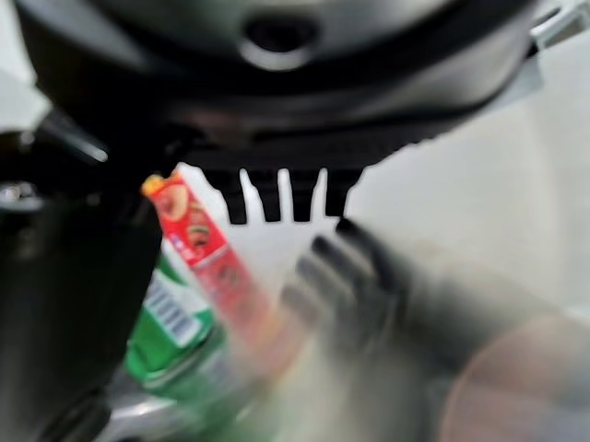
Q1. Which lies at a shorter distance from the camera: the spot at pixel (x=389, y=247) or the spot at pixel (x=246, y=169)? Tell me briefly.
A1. I'd say the spot at pixel (x=246, y=169).

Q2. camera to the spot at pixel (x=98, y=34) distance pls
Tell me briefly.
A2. The spot at pixel (x=98, y=34) sits about 49 millimeters away.

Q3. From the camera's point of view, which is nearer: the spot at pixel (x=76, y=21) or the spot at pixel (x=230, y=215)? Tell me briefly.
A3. Should be the spot at pixel (x=76, y=21).

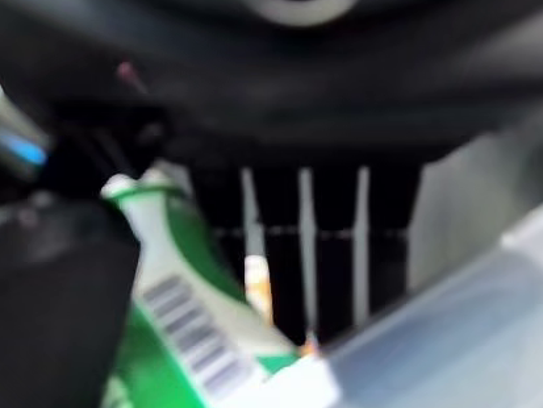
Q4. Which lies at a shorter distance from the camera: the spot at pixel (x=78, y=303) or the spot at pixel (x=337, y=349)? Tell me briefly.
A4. I'd say the spot at pixel (x=78, y=303).

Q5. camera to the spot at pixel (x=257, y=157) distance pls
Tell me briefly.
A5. The spot at pixel (x=257, y=157) sits about 77 millimeters away.

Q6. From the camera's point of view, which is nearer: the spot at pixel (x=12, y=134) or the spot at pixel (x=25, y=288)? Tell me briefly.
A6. Should be the spot at pixel (x=25, y=288).

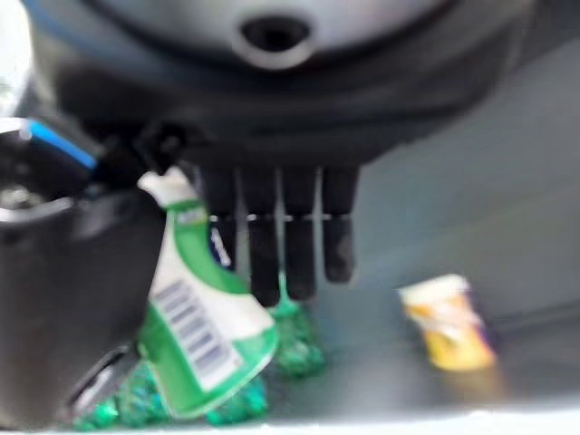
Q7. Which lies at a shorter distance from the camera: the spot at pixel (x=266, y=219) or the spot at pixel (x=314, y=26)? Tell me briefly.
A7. I'd say the spot at pixel (x=314, y=26).

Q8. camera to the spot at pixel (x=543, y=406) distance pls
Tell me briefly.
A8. The spot at pixel (x=543, y=406) sits about 140 millimeters away.

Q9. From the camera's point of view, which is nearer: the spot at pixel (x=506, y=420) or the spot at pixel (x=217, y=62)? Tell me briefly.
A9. Should be the spot at pixel (x=217, y=62).

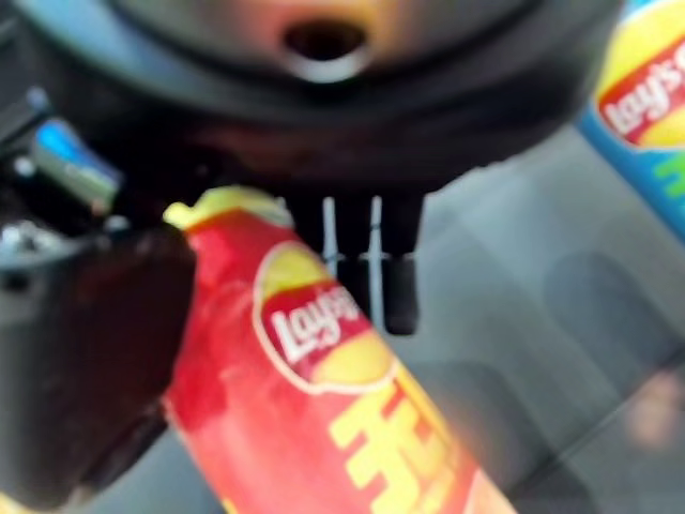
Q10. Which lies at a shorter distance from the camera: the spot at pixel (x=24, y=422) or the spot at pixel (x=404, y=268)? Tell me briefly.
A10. I'd say the spot at pixel (x=24, y=422).

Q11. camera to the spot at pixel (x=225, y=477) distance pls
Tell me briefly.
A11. The spot at pixel (x=225, y=477) sits about 86 millimeters away.

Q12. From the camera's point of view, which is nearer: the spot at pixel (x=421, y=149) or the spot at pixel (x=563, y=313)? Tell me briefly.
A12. Should be the spot at pixel (x=421, y=149).

